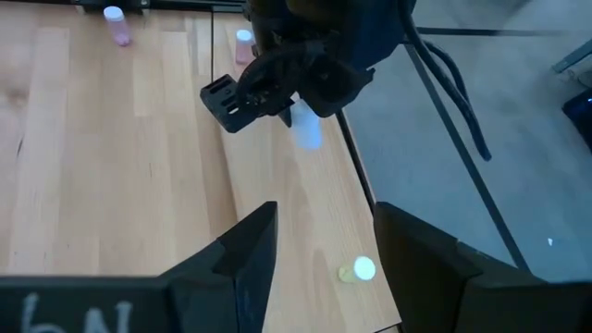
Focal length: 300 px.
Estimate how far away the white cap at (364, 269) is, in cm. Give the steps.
Physical span ≈ 2.7 cm
Opposite edges: (364, 256), (364, 280)
Span in the image = 280 - 256 = 24 px
Distance from the camera = focal length · physical span / span in the image = 300 · 2.7 / 24 = 33.8 cm
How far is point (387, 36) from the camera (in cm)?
19.5
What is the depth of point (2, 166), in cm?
40.1
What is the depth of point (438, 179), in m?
1.701
